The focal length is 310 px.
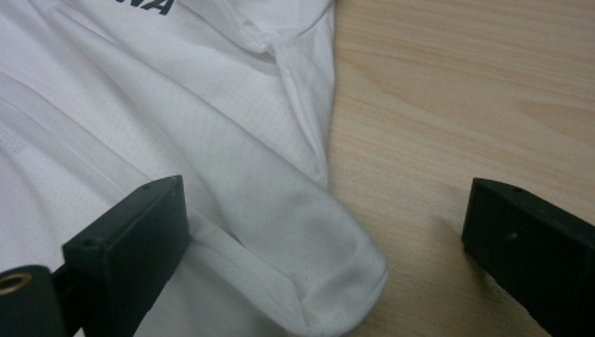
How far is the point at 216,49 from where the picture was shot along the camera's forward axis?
13.0 centimetres

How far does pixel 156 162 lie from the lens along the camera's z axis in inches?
4.04

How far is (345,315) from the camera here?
81 mm

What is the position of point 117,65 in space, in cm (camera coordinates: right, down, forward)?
(-7.1, -4.1, 12.0)

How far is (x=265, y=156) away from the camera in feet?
0.321

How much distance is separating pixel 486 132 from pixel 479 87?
24 millimetres

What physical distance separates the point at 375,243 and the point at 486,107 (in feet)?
0.267

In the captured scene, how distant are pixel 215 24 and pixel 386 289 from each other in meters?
0.131

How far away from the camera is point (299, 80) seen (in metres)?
0.118

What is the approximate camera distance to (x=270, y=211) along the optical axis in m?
0.093

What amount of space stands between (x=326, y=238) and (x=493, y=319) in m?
0.058

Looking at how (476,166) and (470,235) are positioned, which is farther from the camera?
(476,166)

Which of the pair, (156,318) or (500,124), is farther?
(500,124)

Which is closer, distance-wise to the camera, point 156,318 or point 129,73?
point 156,318

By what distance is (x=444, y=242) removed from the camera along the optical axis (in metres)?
0.104

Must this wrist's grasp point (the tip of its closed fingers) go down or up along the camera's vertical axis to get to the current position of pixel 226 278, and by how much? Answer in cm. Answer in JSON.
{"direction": "down", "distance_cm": 2.3}

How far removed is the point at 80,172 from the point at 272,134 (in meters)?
0.065

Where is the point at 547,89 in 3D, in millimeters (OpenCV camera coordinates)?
(111, -35, 133)

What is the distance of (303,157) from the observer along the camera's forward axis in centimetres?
10.2

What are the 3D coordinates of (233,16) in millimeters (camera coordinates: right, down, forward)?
(-29, -71, 141)

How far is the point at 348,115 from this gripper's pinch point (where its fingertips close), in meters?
0.037

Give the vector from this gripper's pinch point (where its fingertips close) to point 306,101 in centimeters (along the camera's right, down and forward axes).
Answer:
(-0.5, -3.3, 0.0)

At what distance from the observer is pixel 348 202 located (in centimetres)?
11.0

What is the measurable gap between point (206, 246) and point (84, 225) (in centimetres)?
3.9

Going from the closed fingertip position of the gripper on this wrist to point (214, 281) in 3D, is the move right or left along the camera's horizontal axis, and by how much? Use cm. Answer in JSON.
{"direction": "left", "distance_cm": 3.2}
